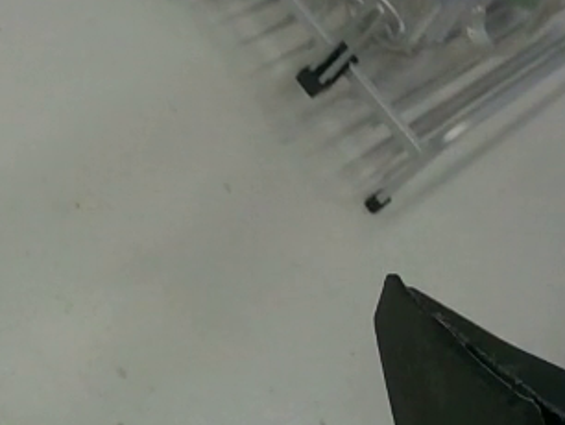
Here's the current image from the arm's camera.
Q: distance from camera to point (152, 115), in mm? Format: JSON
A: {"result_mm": 482}
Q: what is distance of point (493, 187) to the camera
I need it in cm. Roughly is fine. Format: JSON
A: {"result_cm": 58}
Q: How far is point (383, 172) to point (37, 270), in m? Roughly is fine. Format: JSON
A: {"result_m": 0.26}
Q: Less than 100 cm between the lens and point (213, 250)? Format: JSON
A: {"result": true}
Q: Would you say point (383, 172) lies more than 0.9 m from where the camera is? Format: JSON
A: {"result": false}
